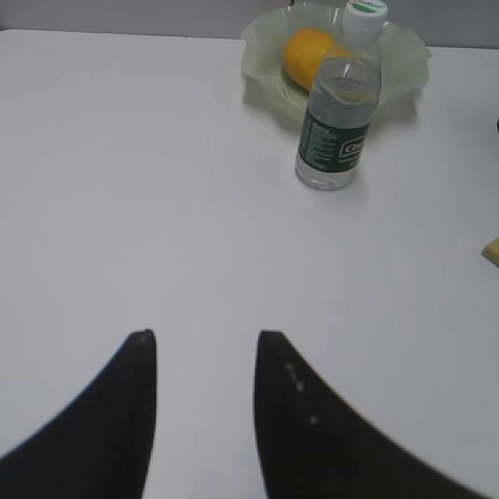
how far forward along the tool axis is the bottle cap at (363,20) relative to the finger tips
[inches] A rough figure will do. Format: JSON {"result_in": 12}
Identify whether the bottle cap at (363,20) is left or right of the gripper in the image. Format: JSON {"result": "right"}
